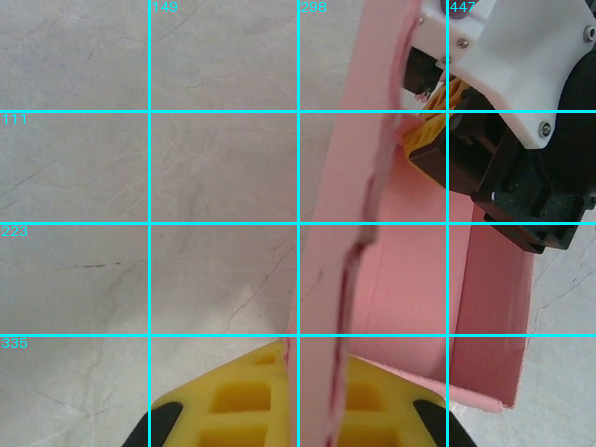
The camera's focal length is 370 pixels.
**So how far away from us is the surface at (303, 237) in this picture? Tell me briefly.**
Roughly 216 mm.

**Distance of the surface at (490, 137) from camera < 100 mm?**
no

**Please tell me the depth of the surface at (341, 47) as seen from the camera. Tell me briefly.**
Maybe 267 mm.

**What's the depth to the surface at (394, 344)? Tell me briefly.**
Roughly 202 mm.

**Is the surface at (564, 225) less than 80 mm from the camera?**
no

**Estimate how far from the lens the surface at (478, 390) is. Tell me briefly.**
Close to 189 mm.

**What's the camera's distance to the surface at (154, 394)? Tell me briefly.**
Roughly 173 mm.

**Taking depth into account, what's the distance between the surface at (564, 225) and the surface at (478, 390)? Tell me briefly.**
Roughly 95 mm in a straight line.

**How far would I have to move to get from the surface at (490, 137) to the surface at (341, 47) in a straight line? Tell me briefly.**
Estimated: 158 mm.

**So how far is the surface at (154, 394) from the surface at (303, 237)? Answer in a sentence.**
I get 111 mm.

